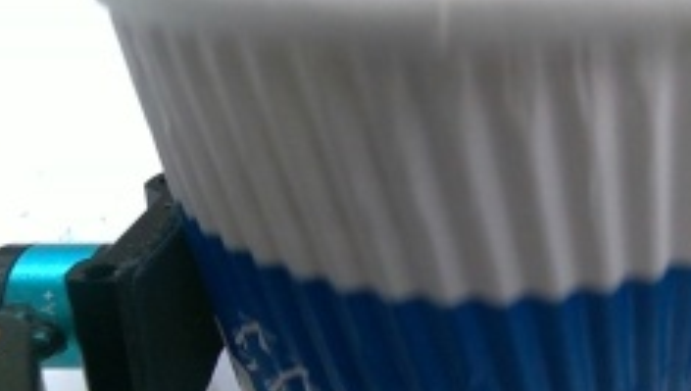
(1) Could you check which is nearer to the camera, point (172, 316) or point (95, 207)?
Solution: Point (172, 316)
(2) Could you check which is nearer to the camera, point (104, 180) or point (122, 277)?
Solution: Point (122, 277)
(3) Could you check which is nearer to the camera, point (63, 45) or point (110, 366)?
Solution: Point (110, 366)
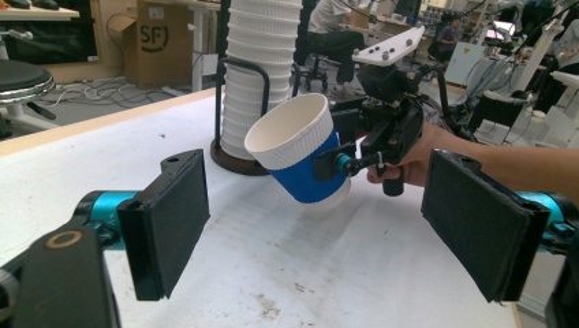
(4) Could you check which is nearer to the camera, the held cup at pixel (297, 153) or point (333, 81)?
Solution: The held cup at pixel (297, 153)
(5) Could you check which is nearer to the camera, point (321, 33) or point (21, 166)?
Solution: Point (21, 166)
